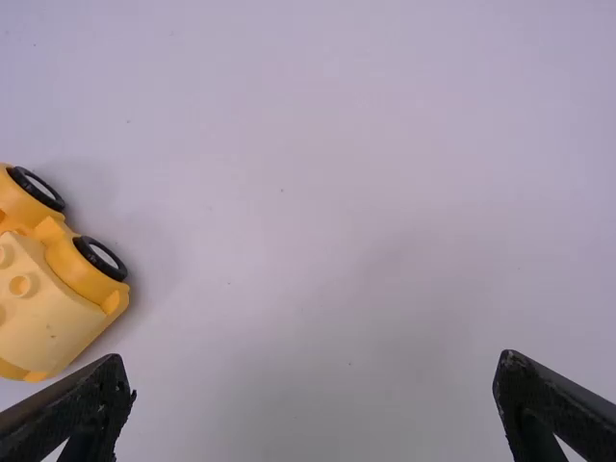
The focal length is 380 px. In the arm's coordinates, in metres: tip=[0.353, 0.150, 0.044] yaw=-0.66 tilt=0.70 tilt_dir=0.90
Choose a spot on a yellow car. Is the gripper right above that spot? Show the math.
Yellow car: at (48, 312)
Going straight down, the gripper lands at: (312, 353)
Error right in the image ≈ -0.099 m
Error up in the image ≈ 0.018 m
Image right, in the arm's axes = (cos(yaw), sin(yaw)) = (cos(-0.66), sin(-0.66)) = (0.790, -0.613)
Image up, in the arm's axes = (-sin(yaw), cos(yaw)) = (0.613, 0.790)
Move = error right × image right + error up × image up = -0.099 × (0.790, -0.613) + 0.018 × (0.613, 0.790) = (-0.067, 0.075) m
Target = tip + move = (0.353, 0.150) + (-0.067, 0.075) = (0.286, 0.225) m
Distance to move = √((-0.067)² + 0.075²) = 0.101 m
Lined up (within 0.02 m)? 0.101 ≥ 0.02, so no
